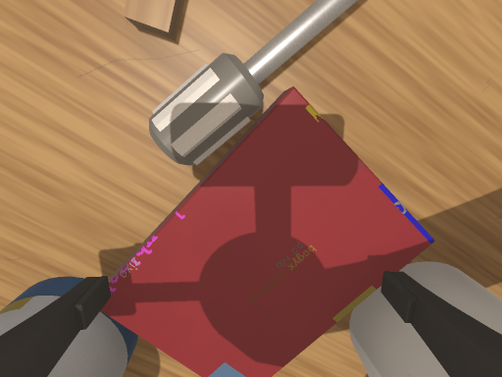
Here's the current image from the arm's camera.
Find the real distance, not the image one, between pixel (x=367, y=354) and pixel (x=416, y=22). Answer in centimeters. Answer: 15.7 centimetres.
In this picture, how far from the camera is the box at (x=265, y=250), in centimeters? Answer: 11.1 centimetres.
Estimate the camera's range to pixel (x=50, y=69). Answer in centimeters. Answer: 10.9 centimetres.
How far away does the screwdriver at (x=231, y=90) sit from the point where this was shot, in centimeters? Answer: 9.1 centimetres.
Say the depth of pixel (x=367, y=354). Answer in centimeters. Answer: 13.2 centimetres.
